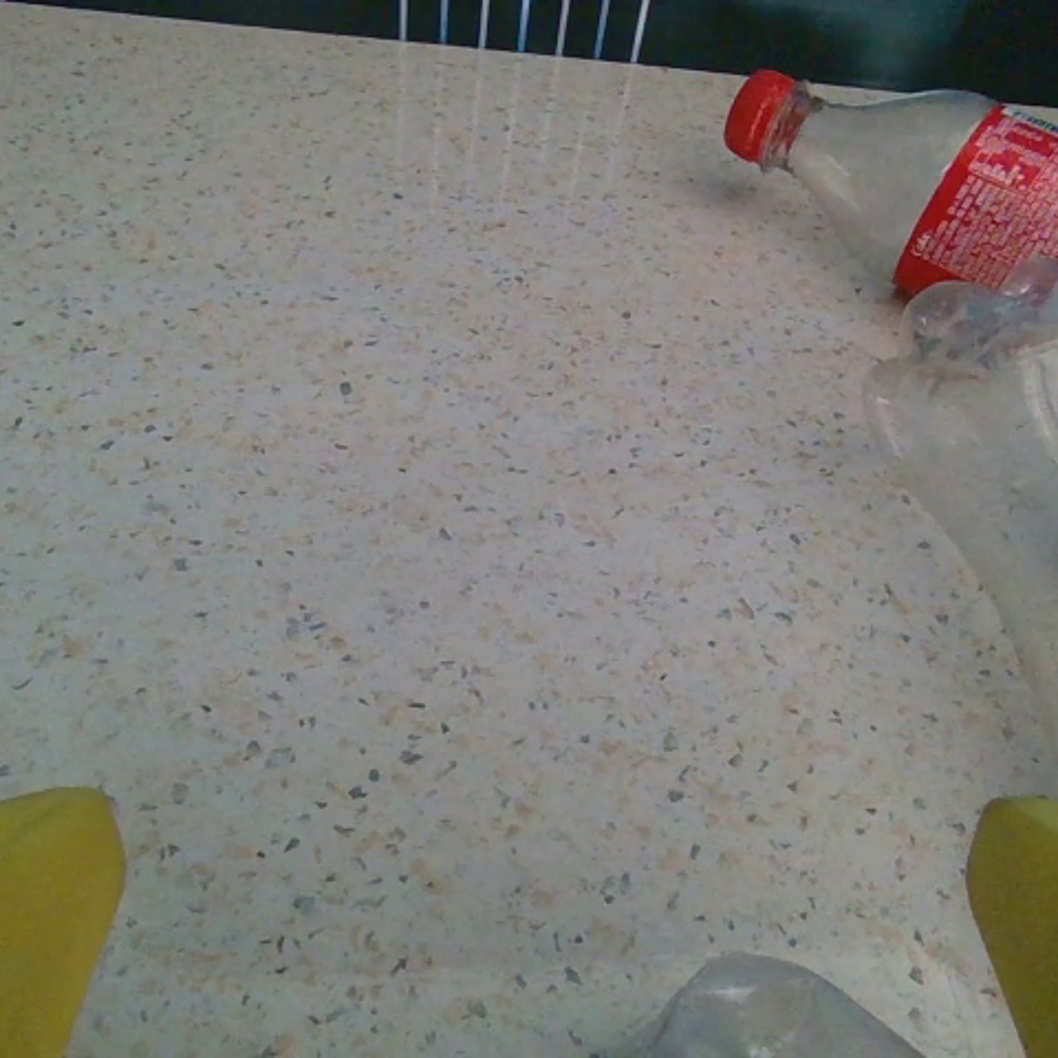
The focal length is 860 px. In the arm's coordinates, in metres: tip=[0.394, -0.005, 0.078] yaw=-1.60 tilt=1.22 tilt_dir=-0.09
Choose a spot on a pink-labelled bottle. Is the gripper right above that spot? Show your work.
Pink-labelled bottle: at (942, 186)
Going straight down, the gripper lands at: (481, 1003)
Error right in the image: about 0.126 m
Error up in the image: about 0.216 m
Image right, in the arm's axes = (cos(yaw), sin(yaw)) = (cos(-1.60), sin(-1.60)) = (-0.029, -1.000)
Image up, in the arm's axes = (-sin(yaw), cos(yaw)) = (1.000, -0.029)
Move = error right * image right + error up * image up = 0.126 * (-0.029, -1.000) + 0.216 * (1.000, -0.029) = (0.212, -0.132) m
Goal = tip + move = (0.394, -0.005) + (0.212, -0.132) = (0.606, -0.137) m
Length of the move = sqrt(0.212^2 + (-0.132)^2) = 0.250 m
Lined up (within 0.02 m)? 0.250 >= 0.02, so no
